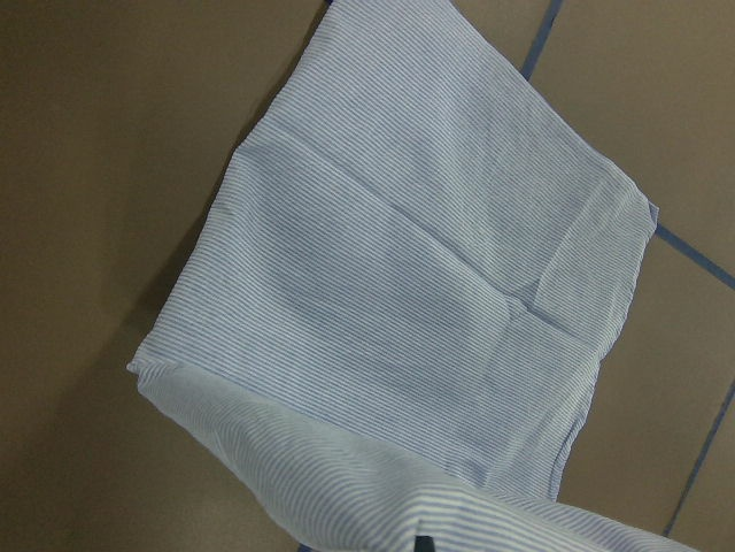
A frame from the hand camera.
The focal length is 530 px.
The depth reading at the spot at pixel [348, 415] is 37.0cm.
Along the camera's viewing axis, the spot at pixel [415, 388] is 39.1cm out.
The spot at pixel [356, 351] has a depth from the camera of 36.8cm.
